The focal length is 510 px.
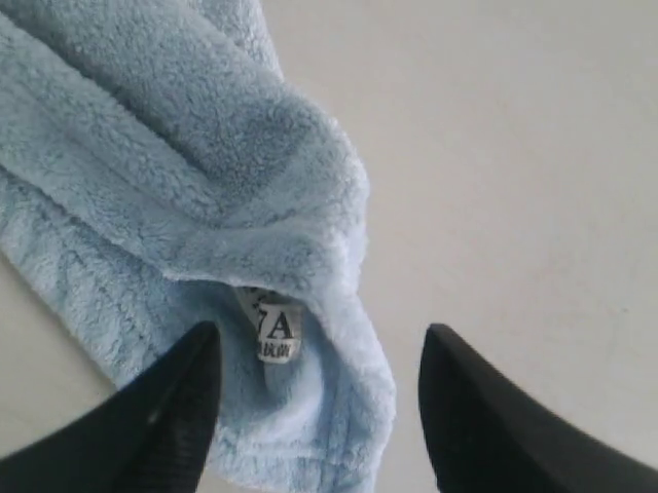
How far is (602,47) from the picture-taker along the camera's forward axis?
1.030ft

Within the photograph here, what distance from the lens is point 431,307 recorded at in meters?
0.23

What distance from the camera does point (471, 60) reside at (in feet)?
0.88

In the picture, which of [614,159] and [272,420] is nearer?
[272,420]

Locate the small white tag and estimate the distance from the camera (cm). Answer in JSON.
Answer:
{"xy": [276, 333], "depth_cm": 17.3}

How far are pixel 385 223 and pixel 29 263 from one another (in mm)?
140

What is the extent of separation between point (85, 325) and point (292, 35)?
147 mm

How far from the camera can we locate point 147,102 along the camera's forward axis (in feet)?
0.61

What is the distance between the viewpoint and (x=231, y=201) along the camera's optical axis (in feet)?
0.62

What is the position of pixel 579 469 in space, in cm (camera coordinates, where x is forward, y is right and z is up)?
(6.4, 3.2, -3.1)

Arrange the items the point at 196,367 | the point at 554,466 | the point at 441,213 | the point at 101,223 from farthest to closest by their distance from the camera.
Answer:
the point at 441,213 > the point at 101,223 > the point at 196,367 > the point at 554,466

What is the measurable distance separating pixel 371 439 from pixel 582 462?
0.14 metres

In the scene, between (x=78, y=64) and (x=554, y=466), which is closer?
(x=554, y=466)

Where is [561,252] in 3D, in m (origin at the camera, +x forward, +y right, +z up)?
(0.270, 0.124, -0.013)

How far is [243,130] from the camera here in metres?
0.19

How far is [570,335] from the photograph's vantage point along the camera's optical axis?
0.855 ft

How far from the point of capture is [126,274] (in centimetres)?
18.3

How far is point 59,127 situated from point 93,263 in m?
0.05
